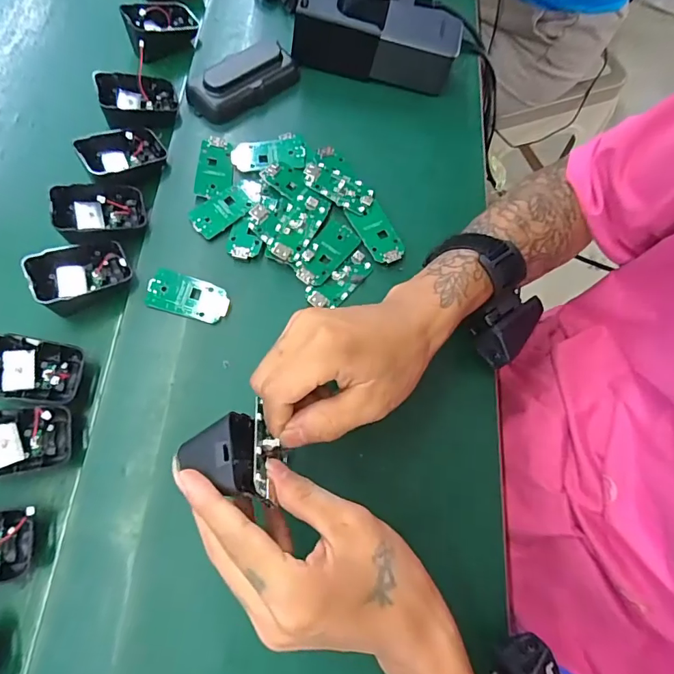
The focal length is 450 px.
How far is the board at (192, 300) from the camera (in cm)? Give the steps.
Edge pixels: (147, 285), (229, 308)
Real size ~ 6.7 cm
Apparent size = sqrt((229 - 147)**2 + (308 - 285)**2) = 85 px
Depth = focal length * real size / apparent size = 450 * 6.7 / 85 = 35.5 cm
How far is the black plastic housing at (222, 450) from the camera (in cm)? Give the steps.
Edge pixels: (230, 412), (230, 498)
Real size ~ 4.7 cm
Apparent size = 498 - 412 = 86 px
Depth = focal length * real size / apparent size = 450 * 4.7 / 86 = 24.6 cm
